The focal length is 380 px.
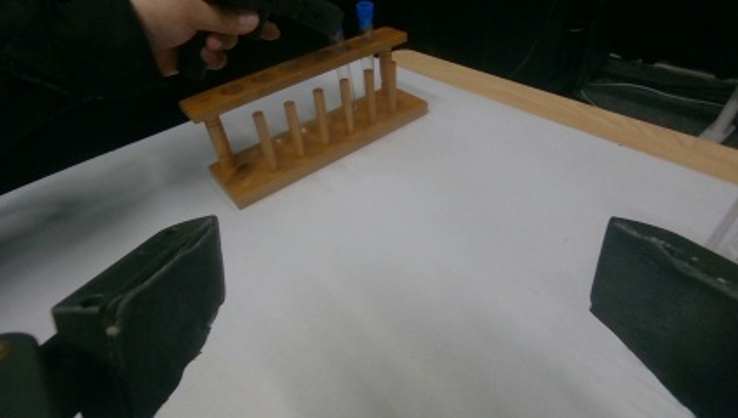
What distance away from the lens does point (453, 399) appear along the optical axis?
208mm

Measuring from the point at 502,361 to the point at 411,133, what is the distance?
260 mm

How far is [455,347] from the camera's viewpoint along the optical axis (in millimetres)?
231

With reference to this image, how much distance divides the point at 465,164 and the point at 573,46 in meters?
1.44

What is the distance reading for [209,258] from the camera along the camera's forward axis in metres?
0.08

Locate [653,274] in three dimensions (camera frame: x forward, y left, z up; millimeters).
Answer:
(73, -55, -13)

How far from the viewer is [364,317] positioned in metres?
0.25

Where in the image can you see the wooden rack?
(305, 112)

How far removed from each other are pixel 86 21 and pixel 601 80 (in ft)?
6.63

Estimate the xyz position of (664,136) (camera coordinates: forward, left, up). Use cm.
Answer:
(40.5, -31.9, 7.7)

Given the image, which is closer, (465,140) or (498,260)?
(498,260)

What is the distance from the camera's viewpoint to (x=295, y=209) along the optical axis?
1.107 ft

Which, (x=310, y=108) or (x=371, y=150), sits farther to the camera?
(x=310, y=108)

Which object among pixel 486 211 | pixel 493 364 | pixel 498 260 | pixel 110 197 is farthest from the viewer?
pixel 110 197

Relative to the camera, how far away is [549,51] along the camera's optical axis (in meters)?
1.42

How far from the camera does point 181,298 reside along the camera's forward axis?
71mm

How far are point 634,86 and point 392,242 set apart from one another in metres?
1.91

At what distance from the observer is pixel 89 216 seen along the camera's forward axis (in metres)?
0.35
